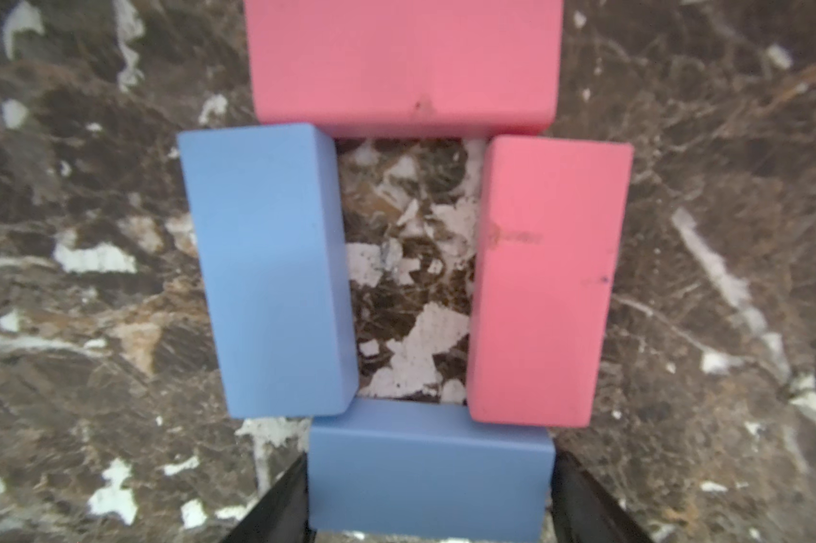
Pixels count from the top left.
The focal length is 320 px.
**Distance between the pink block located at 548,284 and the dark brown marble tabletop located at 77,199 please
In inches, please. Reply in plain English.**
The pink block located at 548,284 and the dark brown marble tabletop are 4.7 in apart.

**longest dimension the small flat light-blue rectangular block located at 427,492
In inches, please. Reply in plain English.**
Along its longest axis, the small flat light-blue rectangular block located at 427,492 measures 2.3 in.

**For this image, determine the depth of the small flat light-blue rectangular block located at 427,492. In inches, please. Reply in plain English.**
From the lens, the small flat light-blue rectangular block located at 427,492 is about 3.1 in away.

